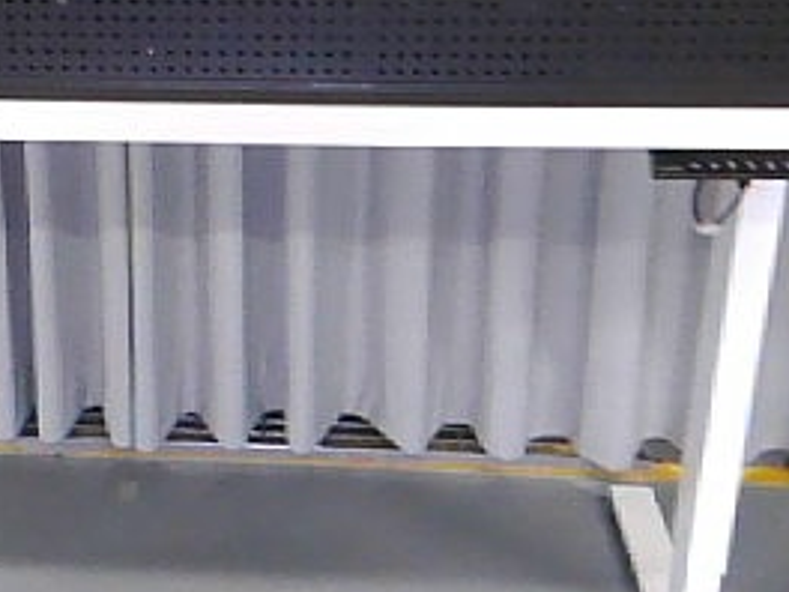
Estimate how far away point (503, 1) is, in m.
1.25
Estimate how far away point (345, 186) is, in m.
2.12
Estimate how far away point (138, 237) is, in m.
2.09
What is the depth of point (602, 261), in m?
2.08
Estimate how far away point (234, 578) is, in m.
2.01
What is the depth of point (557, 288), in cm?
217.0
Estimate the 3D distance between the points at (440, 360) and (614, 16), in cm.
101.6
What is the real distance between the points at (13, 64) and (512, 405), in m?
1.15
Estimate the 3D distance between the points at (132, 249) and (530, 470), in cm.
69.9
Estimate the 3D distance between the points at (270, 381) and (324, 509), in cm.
22.7
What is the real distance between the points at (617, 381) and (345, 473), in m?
0.43
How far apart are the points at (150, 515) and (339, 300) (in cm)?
43.0
